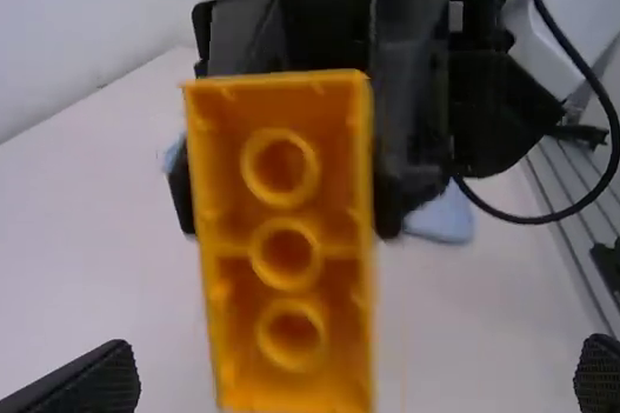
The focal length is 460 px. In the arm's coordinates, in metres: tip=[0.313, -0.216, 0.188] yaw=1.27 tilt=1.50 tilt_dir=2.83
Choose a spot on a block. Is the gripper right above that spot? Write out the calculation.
Block: pixel (279, 144)
Spot straight below the gripper: (358, 362)
Offset right in the image ≈ -0.021 m
Offset up in the image ≈ 0.007 m
Image right, in the arm's axes = (cos(yaw), sin(yaw)) = (cos(1.27), sin(1.27)) = (0.296, 0.955)
Image up, in the arm's axes = (-sin(yaw), cos(yaw)) = (-0.955, 0.296)
Move = offset right × image right + offset up × image up = -0.021 × (0.296, 0.955) + 0.007 × (-0.955, 0.296) = (-0.013, -0.018) m
Target = tip + move = (0.313, -0.216) + (-0.013, -0.018) = (0.300, -0.234) m
Distance to move = √((-0.013)² + (-0.018)²) = 0.022 m
Lined up (within 0.02 m)? 0.022 ≥ 0.02, so no
